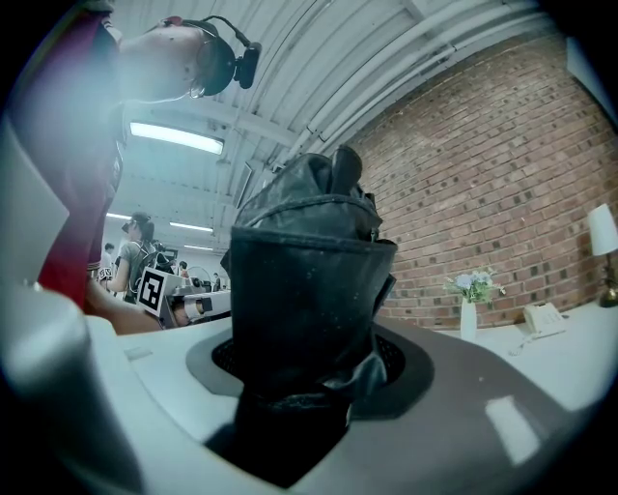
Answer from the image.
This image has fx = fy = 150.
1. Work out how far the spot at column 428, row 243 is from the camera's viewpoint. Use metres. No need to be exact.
0.72 m
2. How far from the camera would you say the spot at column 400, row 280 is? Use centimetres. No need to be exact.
84 cm
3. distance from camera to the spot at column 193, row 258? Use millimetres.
4446 mm
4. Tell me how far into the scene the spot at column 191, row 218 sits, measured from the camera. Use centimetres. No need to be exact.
350 cm
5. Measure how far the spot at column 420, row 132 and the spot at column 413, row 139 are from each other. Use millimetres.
75 mm
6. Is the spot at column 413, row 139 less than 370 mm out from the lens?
No
